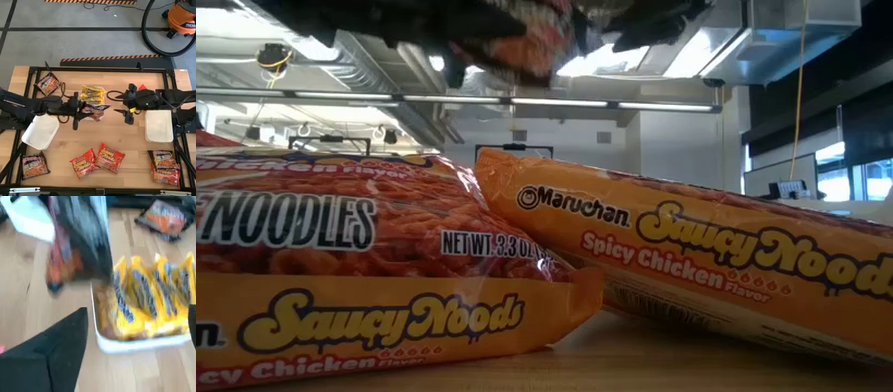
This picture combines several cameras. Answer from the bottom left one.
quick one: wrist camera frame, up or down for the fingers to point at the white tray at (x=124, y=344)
Down
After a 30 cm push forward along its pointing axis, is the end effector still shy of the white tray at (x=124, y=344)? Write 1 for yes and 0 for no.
0
